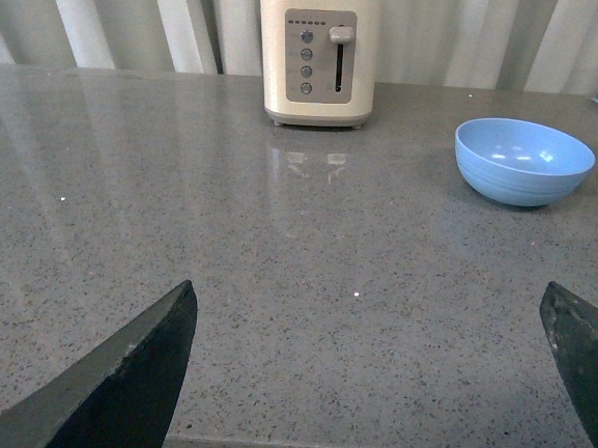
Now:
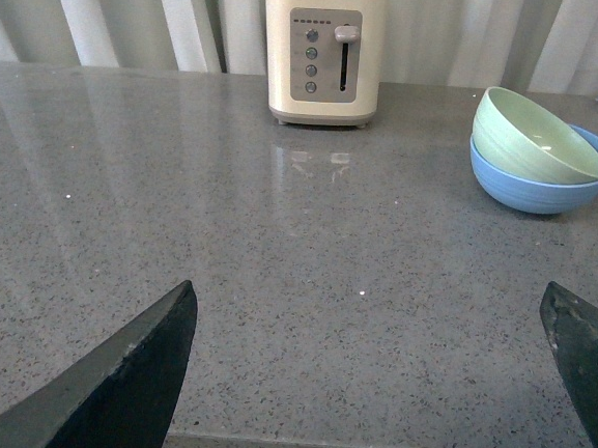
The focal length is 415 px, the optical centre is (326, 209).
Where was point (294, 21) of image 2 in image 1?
[289, 22]
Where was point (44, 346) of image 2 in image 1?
[36, 350]
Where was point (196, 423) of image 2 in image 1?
[189, 426]
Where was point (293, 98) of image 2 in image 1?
[289, 99]
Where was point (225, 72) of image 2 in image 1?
[221, 73]
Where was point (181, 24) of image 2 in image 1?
[177, 25]
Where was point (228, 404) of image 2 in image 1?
[221, 407]
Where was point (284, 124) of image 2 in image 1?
[280, 126]
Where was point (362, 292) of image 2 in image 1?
[356, 294]
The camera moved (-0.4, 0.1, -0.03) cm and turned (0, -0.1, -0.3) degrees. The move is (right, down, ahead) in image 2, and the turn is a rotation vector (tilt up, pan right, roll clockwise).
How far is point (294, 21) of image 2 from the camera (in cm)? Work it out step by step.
Same point in image 1: (289, 22)
Lens distortion: small
Without the rotation = (289, 22) rotated by (0, 0.1, 0.3) degrees = (291, 22)
Disparity in x = 291 − 294 = -3 px, too small to triangulate
Estimated depth ≈ 48.3 cm
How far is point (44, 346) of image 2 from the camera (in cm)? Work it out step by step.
Same point in image 1: (36, 350)
Lens distortion: small
Without the rotation = (36, 350) rotated by (0, 0.1, 0.3) degrees = (36, 348)
Disparity in x = 36 − 44 = -8 px, too small to triangulate
Estimated depth ≈ 25.7 cm
